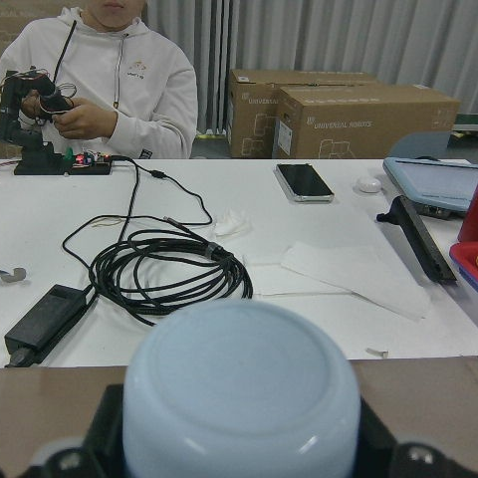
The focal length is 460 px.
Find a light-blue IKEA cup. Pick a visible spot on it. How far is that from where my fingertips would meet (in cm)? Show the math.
Where the fingertips would meet: pixel (228, 405), depth ≈ 16.0 cm
Light-blue IKEA cup: pixel (241, 389), depth ≈ 10.7 cm
Ahead = object depth - fingertip depth = 10.7 - 16.0 = -5.3 cm
Right of the fingertips ≈ -0.1 cm
Down from the fingertips ≈ -2.3 cm
Straight-line distance = sqrt(ahead^2 + right^2 + down^2) = sqrt((-5.3)^2 + (-0.1)^2 + (-2.3)^2) = 5.8 cm
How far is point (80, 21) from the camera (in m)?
1.26
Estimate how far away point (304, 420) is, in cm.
10.0
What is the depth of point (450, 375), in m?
0.43
